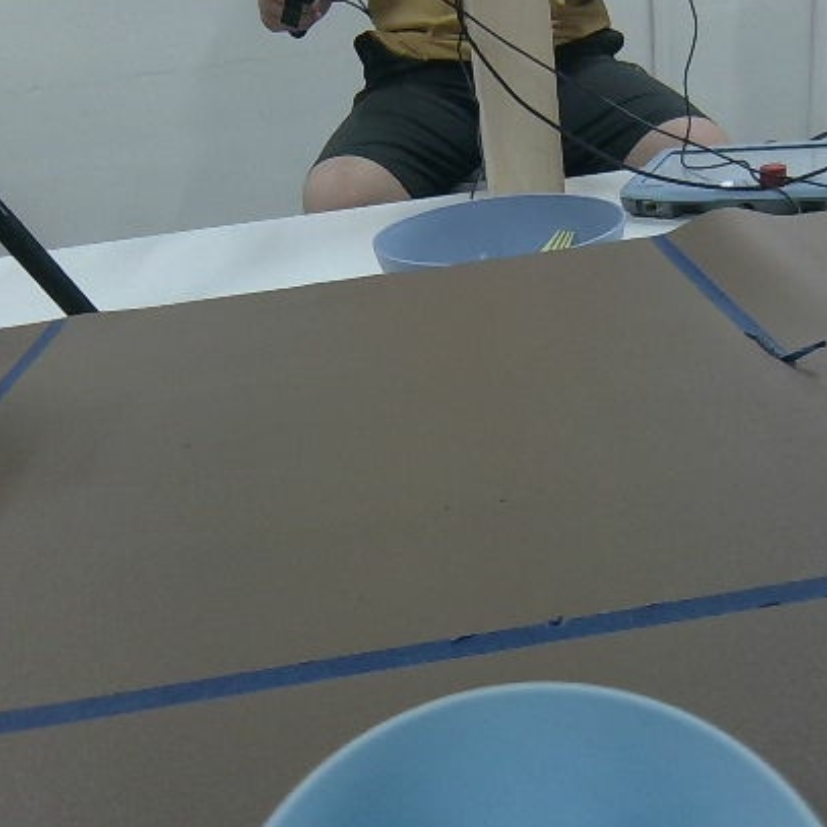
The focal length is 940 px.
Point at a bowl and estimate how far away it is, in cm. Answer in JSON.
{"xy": [486, 228], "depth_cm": 80.9}
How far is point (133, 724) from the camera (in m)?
0.28
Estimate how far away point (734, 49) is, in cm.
238.7
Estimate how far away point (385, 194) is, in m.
1.32
